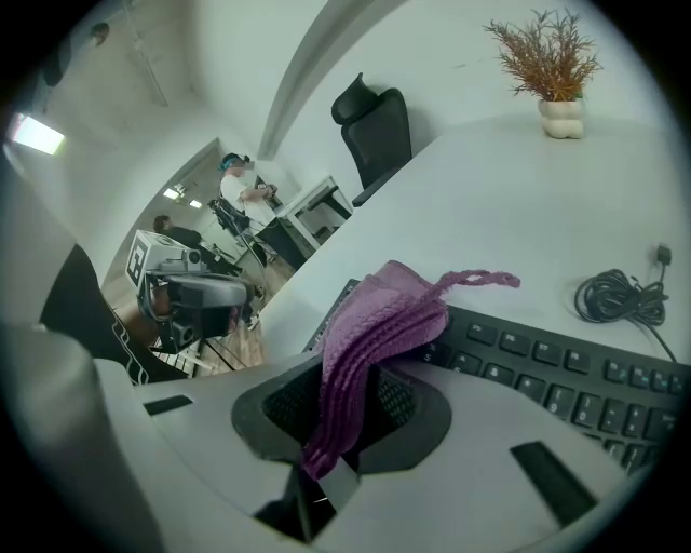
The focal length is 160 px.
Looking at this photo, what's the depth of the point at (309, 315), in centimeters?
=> The point at (309, 315) sits about 21.2 centimeters away.
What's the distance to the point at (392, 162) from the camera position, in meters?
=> Maybe 0.709 meters.
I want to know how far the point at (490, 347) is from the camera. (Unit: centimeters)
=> It's roughly 6.8 centimeters from the lens.
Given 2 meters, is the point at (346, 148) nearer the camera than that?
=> Yes.
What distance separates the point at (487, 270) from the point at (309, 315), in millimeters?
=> Looks like 204 millimeters.
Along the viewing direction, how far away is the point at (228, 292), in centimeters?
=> Somewhere near 15.3 centimeters.
